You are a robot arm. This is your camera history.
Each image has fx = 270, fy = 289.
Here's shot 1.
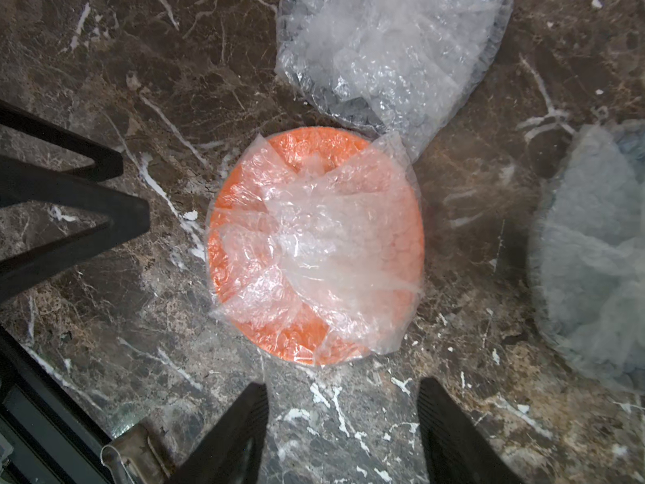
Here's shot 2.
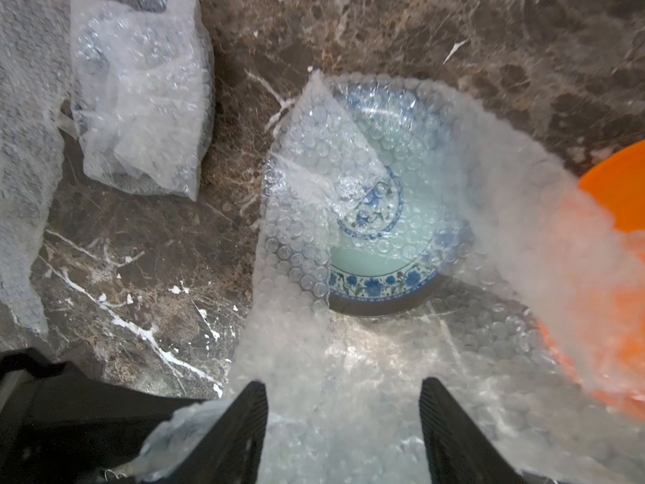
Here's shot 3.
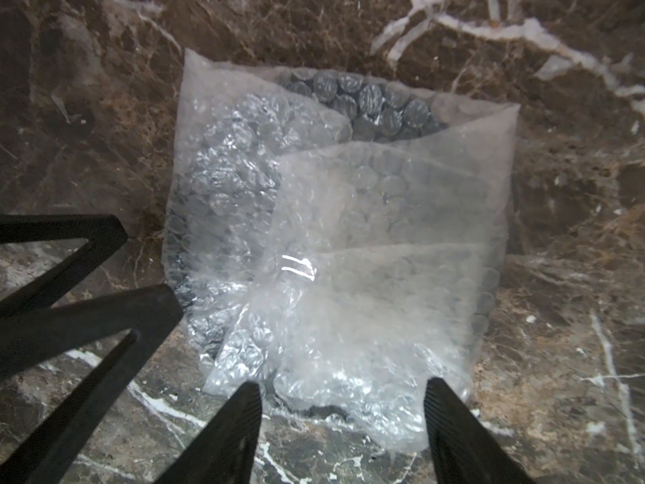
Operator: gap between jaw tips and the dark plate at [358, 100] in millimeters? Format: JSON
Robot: {"estimate_mm": 101}
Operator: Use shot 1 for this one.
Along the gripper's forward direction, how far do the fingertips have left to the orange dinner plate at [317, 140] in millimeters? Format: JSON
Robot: {"estimate_mm": 131}
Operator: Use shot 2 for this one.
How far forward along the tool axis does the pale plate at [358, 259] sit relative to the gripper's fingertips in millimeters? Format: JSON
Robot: {"estimate_mm": 116}
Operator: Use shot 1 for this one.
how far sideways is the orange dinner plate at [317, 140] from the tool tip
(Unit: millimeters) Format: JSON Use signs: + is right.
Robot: {"right_mm": -19}
